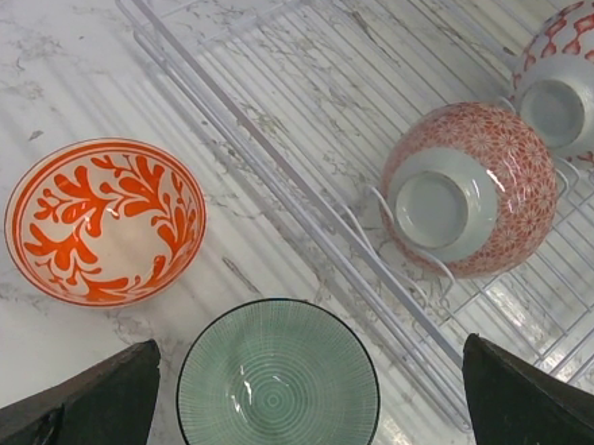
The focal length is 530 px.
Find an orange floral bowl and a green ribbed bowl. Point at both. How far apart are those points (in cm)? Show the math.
Orange floral bowl: at (105, 217), depth ~ 35.9 cm
Green ribbed bowl: at (278, 391), depth ~ 33.7 cm
Gap across the image ~ 16.5 cm
Depth gap = 35.9 - 33.7 = 2.2 cm
Distance = sqrt(gap across the image**2 + depth gap**2) = sqrt(16.5**2 + 2.2**2) = 16.6 cm
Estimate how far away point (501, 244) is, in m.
0.310
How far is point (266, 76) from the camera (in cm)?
45.2
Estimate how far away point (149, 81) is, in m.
0.430
